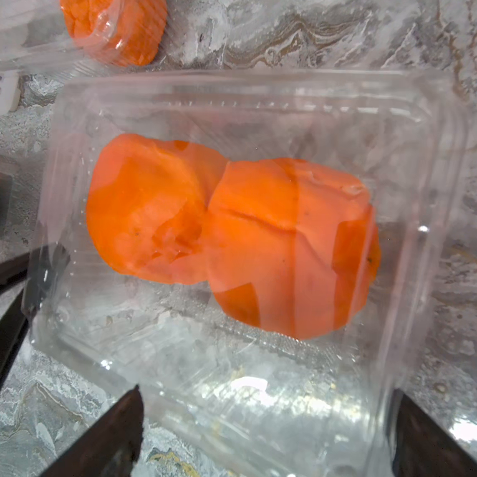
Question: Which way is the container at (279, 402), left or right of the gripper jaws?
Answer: Right

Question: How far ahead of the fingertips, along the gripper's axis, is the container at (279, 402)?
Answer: 42 mm

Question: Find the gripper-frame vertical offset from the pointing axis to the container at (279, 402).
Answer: Down 56 mm

